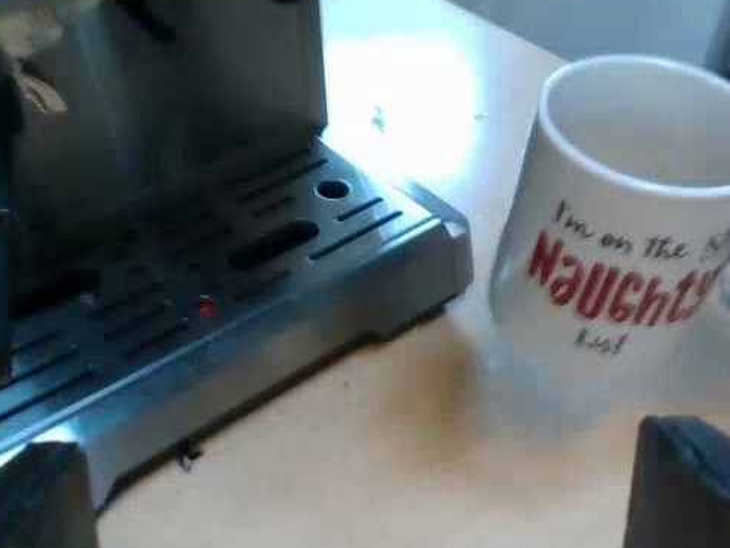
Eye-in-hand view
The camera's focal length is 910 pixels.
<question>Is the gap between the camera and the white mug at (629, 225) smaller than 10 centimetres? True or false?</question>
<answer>False.</answer>
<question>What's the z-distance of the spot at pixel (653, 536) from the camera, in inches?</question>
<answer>The spot at pixel (653, 536) sits about 4.5 inches away.</answer>
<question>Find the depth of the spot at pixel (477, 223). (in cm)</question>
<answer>Approximately 59.4 centimetres.</answer>
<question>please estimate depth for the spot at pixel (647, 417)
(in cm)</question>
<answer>The camera is 11.6 centimetres from the spot at pixel (647, 417).</answer>
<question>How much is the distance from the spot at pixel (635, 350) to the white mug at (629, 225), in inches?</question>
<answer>Around 2.6 inches, point to point.</answer>
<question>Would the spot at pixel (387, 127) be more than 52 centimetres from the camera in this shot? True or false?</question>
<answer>True.</answer>
